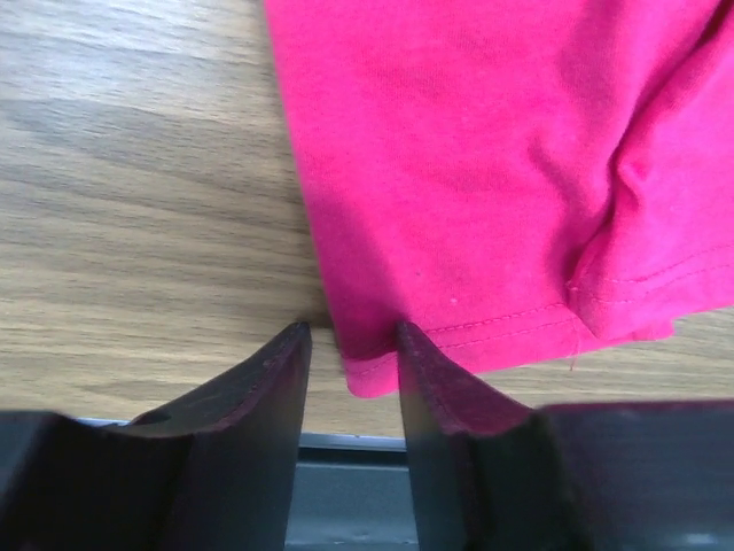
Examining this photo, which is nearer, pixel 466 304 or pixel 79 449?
pixel 79 449

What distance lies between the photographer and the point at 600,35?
9.8cm

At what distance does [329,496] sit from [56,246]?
0.482 feet

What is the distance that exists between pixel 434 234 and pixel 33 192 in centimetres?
10.4

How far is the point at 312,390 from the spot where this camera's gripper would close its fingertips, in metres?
0.032

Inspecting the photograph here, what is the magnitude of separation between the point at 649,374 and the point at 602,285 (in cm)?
8.5

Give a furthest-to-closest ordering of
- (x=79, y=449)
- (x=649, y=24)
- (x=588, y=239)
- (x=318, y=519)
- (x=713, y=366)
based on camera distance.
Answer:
(x=318, y=519) > (x=713, y=366) > (x=588, y=239) > (x=649, y=24) > (x=79, y=449)

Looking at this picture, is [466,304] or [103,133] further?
[466,304]

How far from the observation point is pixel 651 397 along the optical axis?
0.190m

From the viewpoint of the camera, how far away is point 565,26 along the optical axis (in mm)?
98

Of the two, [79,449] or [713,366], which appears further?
[713,366]

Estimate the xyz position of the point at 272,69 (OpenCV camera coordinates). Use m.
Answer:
(-0.023, -0.049, 0.103)

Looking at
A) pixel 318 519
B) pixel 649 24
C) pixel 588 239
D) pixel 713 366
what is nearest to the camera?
pixel 649 24

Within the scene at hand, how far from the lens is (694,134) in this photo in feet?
0.363

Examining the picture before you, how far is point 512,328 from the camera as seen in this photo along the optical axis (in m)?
0.145

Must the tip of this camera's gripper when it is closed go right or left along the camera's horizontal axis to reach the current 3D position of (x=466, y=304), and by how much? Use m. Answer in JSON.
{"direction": "right", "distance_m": 0.036}

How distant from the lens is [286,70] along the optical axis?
0.325ft

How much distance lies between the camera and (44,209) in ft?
0.377

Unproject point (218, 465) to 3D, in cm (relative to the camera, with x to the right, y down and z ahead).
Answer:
(-2.1, 2.6, 6.2)

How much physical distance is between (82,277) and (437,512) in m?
0.115

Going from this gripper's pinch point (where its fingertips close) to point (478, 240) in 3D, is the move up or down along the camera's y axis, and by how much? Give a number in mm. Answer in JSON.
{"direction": "up", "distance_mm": 28}

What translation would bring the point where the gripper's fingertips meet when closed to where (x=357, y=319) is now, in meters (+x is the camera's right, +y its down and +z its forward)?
(0.002, -0.005, -0.011)

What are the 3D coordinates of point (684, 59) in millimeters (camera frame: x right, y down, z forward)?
(74, -52, 104)

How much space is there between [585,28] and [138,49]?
9.8 centimetres

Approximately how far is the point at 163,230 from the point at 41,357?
64mm

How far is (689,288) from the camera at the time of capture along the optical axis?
0.443 ft

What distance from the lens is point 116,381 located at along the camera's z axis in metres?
0.151
